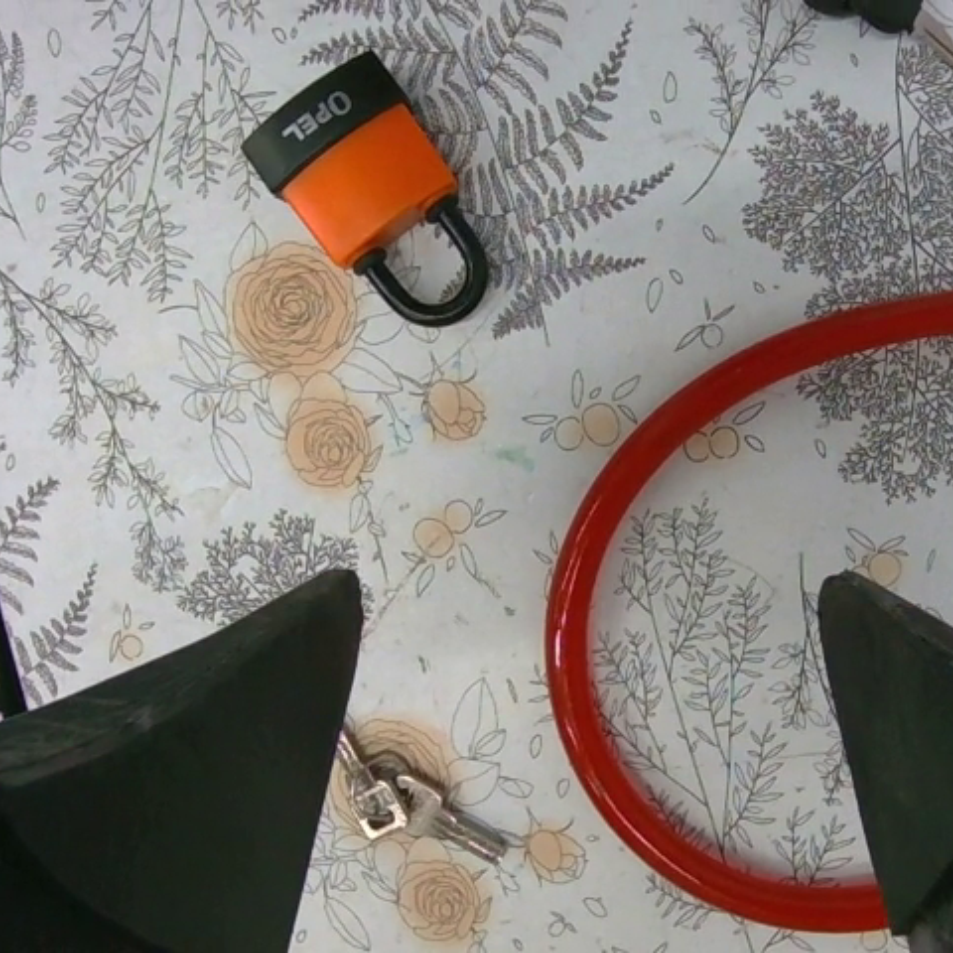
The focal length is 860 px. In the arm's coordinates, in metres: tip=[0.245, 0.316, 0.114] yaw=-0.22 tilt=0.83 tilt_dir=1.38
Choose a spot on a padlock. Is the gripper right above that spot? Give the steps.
Padlock: at (342, 153)
Spot straight below the gripper: (605, 535)
Offset right in the picture ≈ -0.069 m
Offset up in the picture ≈ 0.104 m
Picture right, in the arm's axes = (cos(yaw), sin(yaw)) = (cos(-0.22), sin(-0.22)) = (0.976, -0.218)
Picture up, in the arm's axes = (-sin(yaw), cos(yaw)) = (0.218, 0.976)
Move = offset right · picture right + offset up · picture up = -0.069 · (0.976, -0.218) + 0.104 · (0.218, 0.976) = (-0.045, 0.117) m
Target = tip + move = (0.245, 0.316) + (-0.045, 0.117) = (0.200, 0.433) m
Length of the move = √((-0.045)² + 0.117²) = 0.125 m
Lined up (within 0.02 m)? 0.125 ≥ 0.02, so no
